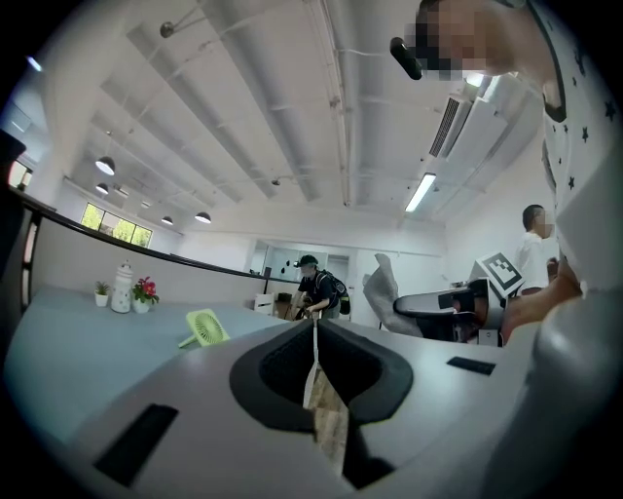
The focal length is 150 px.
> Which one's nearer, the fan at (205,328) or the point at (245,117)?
the fan at (205,328)
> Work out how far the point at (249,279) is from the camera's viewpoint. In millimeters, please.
1297 mm
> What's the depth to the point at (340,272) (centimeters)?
552.0 cm
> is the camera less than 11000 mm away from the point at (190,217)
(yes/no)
yes
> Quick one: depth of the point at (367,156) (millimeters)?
2527 mm
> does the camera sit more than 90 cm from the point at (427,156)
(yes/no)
yes
